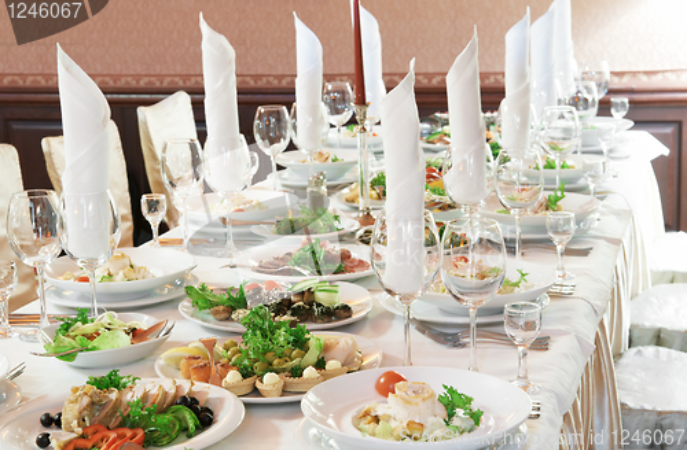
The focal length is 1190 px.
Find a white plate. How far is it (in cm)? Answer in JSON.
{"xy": [290, 398], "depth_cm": 141.6}
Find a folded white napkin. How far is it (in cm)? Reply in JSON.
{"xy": [404, 188], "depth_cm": 148.3}
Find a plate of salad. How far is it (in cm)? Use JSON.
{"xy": [100, 339], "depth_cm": 155.3}
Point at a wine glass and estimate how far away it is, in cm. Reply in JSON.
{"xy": [406, 261], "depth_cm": 146.4}
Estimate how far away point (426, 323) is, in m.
1.68
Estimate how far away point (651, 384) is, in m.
2.24
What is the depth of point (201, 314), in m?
1.69
